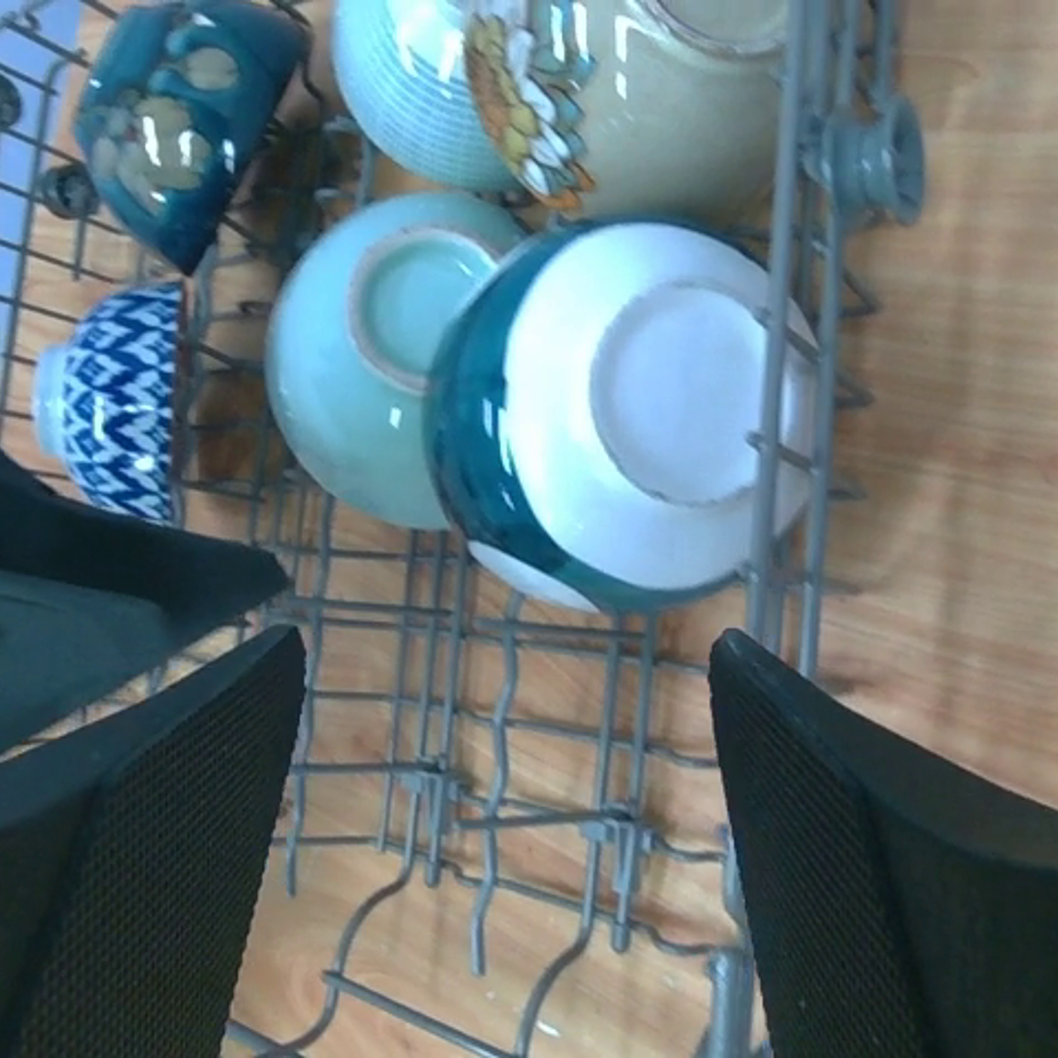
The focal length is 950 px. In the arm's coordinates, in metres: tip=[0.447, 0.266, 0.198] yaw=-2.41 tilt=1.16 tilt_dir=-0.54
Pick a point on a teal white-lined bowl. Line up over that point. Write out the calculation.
Teal white-lined bowl: pixel (600, 364)
Going straight down, the gripper lands at: (848, 679)
Offset right in the image ≈ -0.021 m
Offset up in the image ≈ 0.071 m
Image right, in the arm's axes = (cos(yaw), sin(yaw)) = (cos(-2.41), sin(-2.41)) = (-0.744, -0.668)
Image up, in the arm's axes = (-sin(yaw), cos(yaw)) = (0.668, -0.744)
Move = offset right × image right + offset up × image up = -0.021 × (-0.744, -0.668) + 0.071 × (0.668, -0.744) = (0.063, -0.039) m
Target = tip + move = (0.447, 0.266) + (0.063, -0.039) = (0.510, 0.227) m
Length of the move = √(0.063² + (-0.039)²) = 0.074 m
Lined up to begin with (within 0.02 m)? 0.074 ≥ 0.02, so no
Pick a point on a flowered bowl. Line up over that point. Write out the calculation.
Flowered bowl: pixel (197, 65)
Going straight down, the gripper lands at: (848, 679)
Offset right in the image ≈ -0.207 m
Offset up in the image ≈ 0.240 m
Image right, in the arm's axes = (cos(yaw), sin(yaw)) = (cos(-2.41), sin(-2.41)) = (-0.744, -0.668)
Image up, in the arm's axes = (-sin(yaw), cos(yaw)) = (0.668, -0.744)
Move = offset right × image right + offset up × image up = -0.207 × (-0.744, -0.668) + 0.240 × (0.668, -0.744) = (0.314, -0.040) m
Target = tip + move = (0.447, 0.266) + (0.314, -0.040) = (0.761, 0.226) m
Length of the move = √(0.314² + (-0.040)²) = 0.317 m
Lined up to begin with (within 0.02 m)? 0.317 ≥ 0.02, so no
